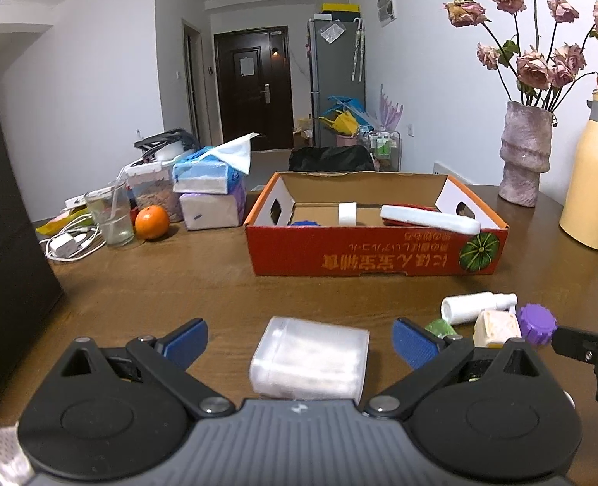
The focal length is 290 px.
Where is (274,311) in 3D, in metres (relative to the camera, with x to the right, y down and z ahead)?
(-0.026, 0.073, 0.305)

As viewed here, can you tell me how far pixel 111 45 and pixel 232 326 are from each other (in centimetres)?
303.7

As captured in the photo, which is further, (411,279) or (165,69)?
(165,69)

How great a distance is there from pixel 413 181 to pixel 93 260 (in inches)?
23.67

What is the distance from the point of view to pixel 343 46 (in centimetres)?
245.3

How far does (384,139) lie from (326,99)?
118.0 centimetres

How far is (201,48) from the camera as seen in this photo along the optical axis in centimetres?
329.4

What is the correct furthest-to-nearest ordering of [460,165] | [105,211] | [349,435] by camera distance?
[460,165] → [105,211] → [349,435]

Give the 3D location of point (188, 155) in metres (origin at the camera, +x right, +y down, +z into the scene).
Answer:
(-0.213, -0.169, 0.510)

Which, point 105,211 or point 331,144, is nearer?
point 105,211

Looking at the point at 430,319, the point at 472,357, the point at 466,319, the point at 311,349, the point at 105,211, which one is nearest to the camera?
the point at 472,357

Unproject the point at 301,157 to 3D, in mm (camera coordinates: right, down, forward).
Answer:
(13, -468, 1550)

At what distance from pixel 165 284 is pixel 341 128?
8.209 feet

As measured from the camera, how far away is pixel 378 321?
280mm

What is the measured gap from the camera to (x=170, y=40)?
7.314 feet

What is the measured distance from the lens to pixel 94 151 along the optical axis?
2301mm

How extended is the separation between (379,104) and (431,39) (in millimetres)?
1109

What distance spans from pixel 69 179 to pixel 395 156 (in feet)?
10.649

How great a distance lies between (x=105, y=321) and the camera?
0.289 m

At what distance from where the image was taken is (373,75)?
2367mm

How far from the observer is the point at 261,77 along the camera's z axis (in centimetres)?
402.9

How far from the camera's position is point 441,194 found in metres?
0.500

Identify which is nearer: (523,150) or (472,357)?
(472,357)
